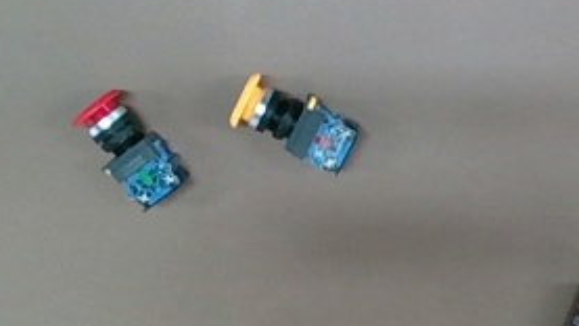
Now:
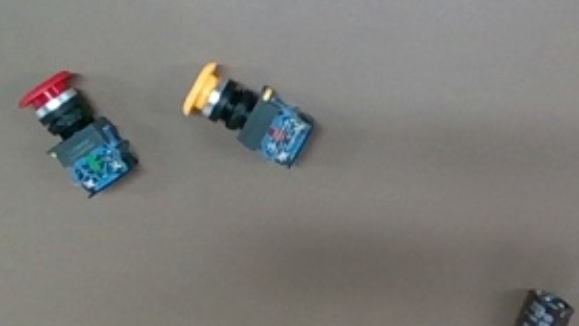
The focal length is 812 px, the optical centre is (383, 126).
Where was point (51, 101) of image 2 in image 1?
[103, 119]
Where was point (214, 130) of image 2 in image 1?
[261, 140]
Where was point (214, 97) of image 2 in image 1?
[260, 108]
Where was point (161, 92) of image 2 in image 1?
[209, 105]
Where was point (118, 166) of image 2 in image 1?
[170, 179]
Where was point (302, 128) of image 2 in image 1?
[347, 135]
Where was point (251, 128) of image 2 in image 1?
[298, 137]
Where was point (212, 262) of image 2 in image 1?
[265, 268]
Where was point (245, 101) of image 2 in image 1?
[291, 110]
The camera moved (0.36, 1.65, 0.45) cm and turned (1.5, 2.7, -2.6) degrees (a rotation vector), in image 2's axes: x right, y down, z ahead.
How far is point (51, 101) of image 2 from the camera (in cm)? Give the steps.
Same point in image 1: (103, 119)
Lens distortion: small
Corrected for the turn = (103, 119) rotated by (-1.5, -2.7, 2.6) degrees = (60, 127)
Parallax in y = 127 − 101 = 26 px
Pixels from centre = 127 − 126 = 1 px
Depth = (focal length × move down − pixels from centre × move ahead) / parallax = (812 × 1.65 − 1 × 0.45) / 26 = (1339.8 − 0.45) / 26 = 1339.35 / 26 = 51.5 cm
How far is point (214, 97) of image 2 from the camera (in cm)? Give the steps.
Same point in image 1: (260, 108)
Lens distortion: small
Corrected for the turn = (260, 108) rotated by (-1.5, -2.7, 2.6) degrees = (221, 123)
Parallax in y = 123 − 97 = 26 px
Pixels from centre = 123 − 126 = -3 px
Depth = (focal length × move down − pixels from centre × move ahead) / parallax = (812 × 1.65 − (-3) × 0.45) / 26 = (1339.8 − (-1.35)) / 26 = 1341.15 / 26 = 51.6 cm
